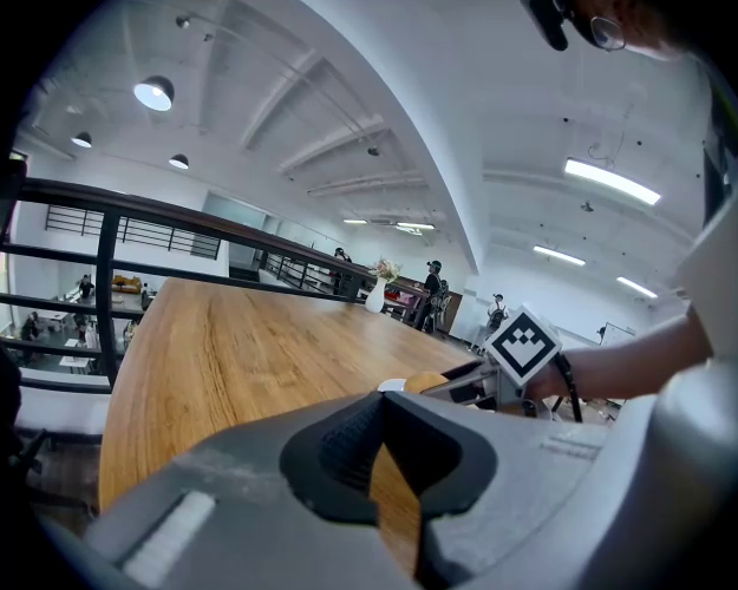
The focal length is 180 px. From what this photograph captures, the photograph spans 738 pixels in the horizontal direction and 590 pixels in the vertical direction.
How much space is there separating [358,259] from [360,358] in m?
5.63

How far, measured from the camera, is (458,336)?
483.6cm

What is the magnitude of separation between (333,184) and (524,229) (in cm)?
537.3

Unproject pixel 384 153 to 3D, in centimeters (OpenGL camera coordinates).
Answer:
(28.8, 284.5, -304.2)

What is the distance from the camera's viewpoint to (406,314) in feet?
8.04

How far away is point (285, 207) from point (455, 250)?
5.72m

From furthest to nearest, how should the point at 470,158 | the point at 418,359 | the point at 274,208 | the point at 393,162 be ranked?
the point at 274,208, the point at 393,162, the point at 470,158, the point at 418,359

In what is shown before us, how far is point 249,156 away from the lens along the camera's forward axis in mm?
4043

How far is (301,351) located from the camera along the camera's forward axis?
1.146ft

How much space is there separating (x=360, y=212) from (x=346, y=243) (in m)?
1.15

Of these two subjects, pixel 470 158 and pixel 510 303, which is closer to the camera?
pixel 470 158

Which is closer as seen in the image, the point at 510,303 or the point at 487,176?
the point at 487,176

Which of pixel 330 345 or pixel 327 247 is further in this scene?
pixel 327 247

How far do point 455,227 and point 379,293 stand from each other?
220.2cm

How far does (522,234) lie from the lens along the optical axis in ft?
11.40

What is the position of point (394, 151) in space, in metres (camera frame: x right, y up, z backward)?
(0.479, 2.775, -2.884)

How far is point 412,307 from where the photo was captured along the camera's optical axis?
2.35 m

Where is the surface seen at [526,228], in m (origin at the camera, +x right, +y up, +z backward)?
(3.799, 1.650, -3.323)

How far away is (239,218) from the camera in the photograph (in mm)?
4741

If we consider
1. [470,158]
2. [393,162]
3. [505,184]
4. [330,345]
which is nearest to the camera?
[330,345]

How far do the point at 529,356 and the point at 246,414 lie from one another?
0.32 m

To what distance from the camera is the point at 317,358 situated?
34.5 centimetres

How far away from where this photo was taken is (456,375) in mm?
275
